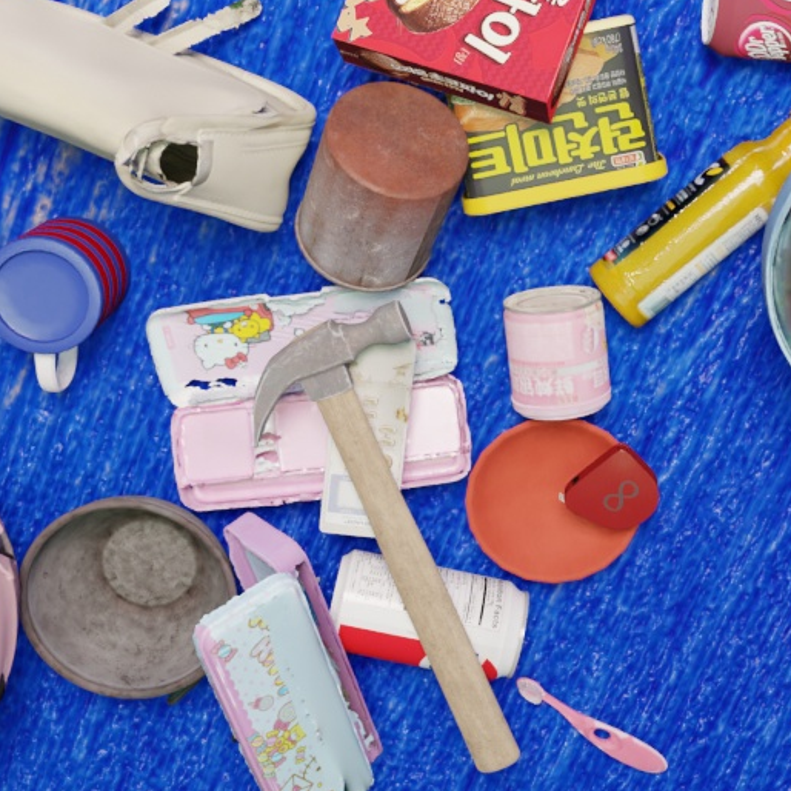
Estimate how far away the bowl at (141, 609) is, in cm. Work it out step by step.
Edge pixels: (19, 592), (236, 592)
Actual size ≈ 15.0 cm
Size in pixels = 236 − 19 = 217 px
Focal length ≈ 1410 px
Distance = focal length × actual size / size in pixels = 1410 × 15.0 / 217 = 97.5 cm
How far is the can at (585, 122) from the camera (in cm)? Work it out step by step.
Edge pixels: (462, 204), (666, 159)
Actual size ≈ 13.2 cm
Size in pixels = √((666 − 462)² + (204 − 159)²) = 209 px
Distance = focal length × actual size / size in pixels = 1410 × 13.2 / 209 = 89.1 cm
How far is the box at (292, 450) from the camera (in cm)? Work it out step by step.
Edge pixels: (170, 422), (462, 385)
Actual size ≈ 19.8 cm
Size in pixels = √((462 − 170)² + (422 − 385)²) = 294 px
Distance = focal length × actual size / size in pixels = 1410 × 19.8 / 294 = 95.0 cm
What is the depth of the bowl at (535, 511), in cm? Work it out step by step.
Edge pixels: (469, 529), (634, 529)
Actual size ≈ 11.4 cm
Size in pixels = 634 − 469 = 165 px
Distance = focal length × actual size / size in pixels = 1410 × 11.4 / 165 = 97.4 cm
